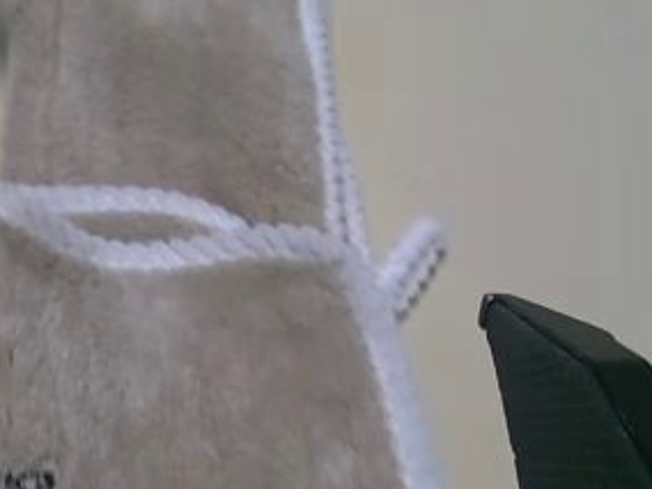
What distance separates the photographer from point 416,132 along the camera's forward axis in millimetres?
320

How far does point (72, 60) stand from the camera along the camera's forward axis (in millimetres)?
296

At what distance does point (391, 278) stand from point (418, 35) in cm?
10.0

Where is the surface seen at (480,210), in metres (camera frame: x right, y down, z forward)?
(0.049, -0.011, 0.311)

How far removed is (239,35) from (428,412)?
5.66 inches

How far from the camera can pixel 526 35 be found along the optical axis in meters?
0.348

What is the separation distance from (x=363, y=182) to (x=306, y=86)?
0.040 metres

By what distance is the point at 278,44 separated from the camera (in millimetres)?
322

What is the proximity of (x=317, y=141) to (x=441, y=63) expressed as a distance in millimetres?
60

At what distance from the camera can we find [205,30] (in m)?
0.314

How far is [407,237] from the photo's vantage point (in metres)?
0.300

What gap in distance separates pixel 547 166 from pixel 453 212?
0.039m

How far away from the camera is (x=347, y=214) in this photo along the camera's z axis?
29.5 centimetres

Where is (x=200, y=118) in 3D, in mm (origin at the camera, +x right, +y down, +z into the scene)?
(-42, -42, 300)

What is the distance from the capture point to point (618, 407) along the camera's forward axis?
0.326ft

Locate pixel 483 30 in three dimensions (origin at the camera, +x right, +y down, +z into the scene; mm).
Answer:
(55, -77, 346)

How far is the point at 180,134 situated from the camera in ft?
0.967

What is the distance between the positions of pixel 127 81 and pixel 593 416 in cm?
22.9
